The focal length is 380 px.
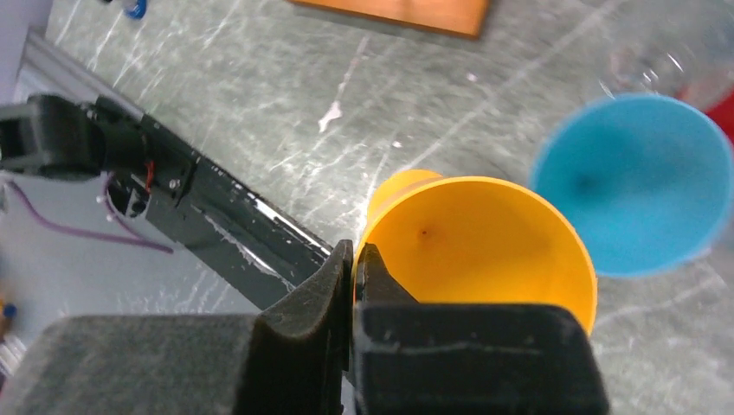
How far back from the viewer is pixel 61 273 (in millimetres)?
600

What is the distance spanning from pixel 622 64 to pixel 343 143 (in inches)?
10.26

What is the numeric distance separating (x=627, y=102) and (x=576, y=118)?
0.022 meters

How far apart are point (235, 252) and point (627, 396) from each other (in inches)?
16.94

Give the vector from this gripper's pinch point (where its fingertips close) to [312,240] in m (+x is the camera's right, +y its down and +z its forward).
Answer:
(-0.063, 0.021, 0.276)

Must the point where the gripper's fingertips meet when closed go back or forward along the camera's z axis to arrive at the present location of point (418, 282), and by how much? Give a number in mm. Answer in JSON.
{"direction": "forward", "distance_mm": 36}

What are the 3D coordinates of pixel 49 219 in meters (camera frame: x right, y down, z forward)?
(-0.523, 0.022, 0.599)

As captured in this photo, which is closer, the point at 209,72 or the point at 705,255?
the point at 705,255

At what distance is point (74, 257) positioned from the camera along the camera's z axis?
583 millimetres

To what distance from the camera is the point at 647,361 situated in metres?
0.315

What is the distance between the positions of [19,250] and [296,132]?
585 mm

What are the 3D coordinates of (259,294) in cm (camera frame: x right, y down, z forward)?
(-13.9, 10.8, 45.4)

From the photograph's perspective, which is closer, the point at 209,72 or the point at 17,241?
the point at 209,72

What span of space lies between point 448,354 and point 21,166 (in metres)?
0.495

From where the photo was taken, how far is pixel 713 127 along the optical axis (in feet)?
0.513

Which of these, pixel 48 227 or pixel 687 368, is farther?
pixel 48 227

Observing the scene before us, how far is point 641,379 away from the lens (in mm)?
317

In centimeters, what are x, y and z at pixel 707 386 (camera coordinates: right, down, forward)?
(27.0, 14.6, 30.1)

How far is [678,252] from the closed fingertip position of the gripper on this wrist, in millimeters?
145

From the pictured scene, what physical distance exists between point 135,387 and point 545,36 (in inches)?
14.76

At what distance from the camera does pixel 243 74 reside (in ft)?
1.448

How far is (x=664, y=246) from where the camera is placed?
17.9cm

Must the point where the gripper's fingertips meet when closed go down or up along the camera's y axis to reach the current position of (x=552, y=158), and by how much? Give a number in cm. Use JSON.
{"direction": "up", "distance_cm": 4.4}

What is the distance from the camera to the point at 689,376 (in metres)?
0.305

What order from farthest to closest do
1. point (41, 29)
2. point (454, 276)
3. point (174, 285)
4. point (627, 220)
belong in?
point (41, 29), point (174, 285), point (627, 220), point (454, 276)

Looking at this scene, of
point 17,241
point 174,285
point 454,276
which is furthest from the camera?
point 17,241

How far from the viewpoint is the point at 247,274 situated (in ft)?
1.505
